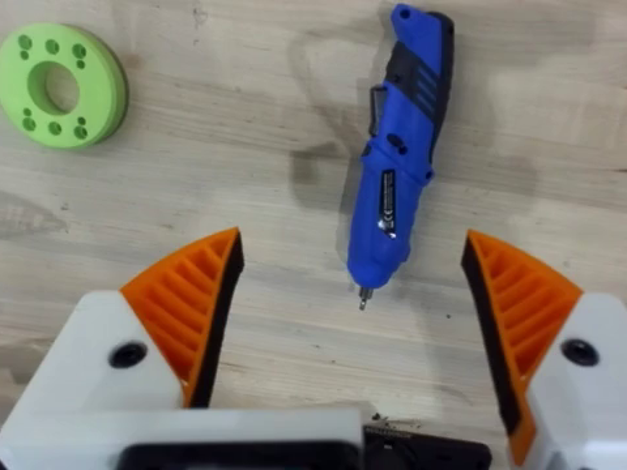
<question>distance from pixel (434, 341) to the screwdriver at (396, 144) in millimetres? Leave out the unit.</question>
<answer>187</answer>
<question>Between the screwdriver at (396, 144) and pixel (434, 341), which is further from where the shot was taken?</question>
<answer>pixel (434, 341)</answer>
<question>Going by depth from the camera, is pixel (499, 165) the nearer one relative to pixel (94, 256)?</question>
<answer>Yes</answer>
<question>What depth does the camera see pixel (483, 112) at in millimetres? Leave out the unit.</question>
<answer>348</answer>
